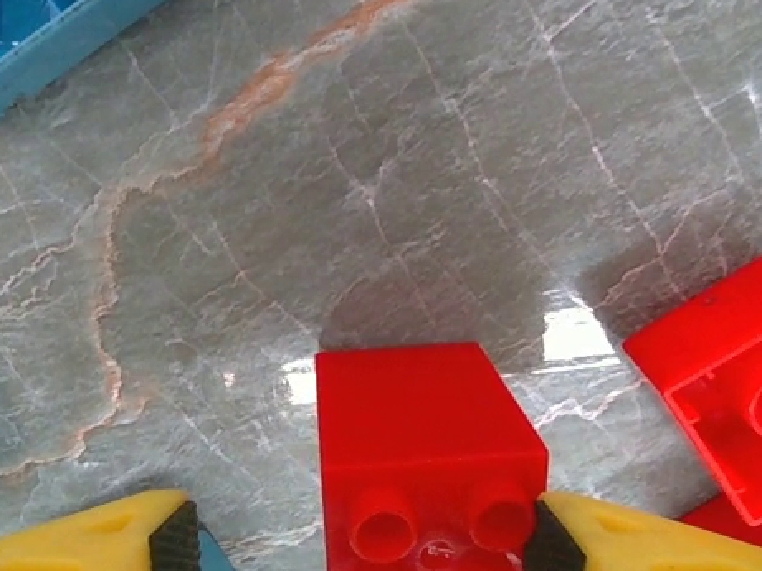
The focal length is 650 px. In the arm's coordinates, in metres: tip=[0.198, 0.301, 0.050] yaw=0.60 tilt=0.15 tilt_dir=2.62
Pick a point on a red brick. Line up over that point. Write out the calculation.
Red brick: pixel (430, 489)
Going straight down, the gripper lands at: (364, 519)
Gap right in the picture: about 0.008 m
Gap up in the picture: about 0.009 m
Picture right, in the arm's axes = (cos(yaw), sin(yaw)) = (cos(0.60), sin(0.60)) = (0.825, 0.565)
Picture up, in the arm's axes = (-sin(yaw), cos(yaw)) = (-0.565, 0.825)
Move = gap right * picture right + gap up * picture up = 0.008 * (0.825, 0.565) + 0.009 * (-0.565, 0.825) = (0.002, 0.012) m
Goal = tip + move = (0.198, 0.301) + (0.002, 0.012) = (0.200, 0.313) m
Distance to move = sqrt(0.002^2 + 0.012^2) = 0.012 m
Lined up before the move (within 0.02 m)? 0.012 < 0.02, so yes
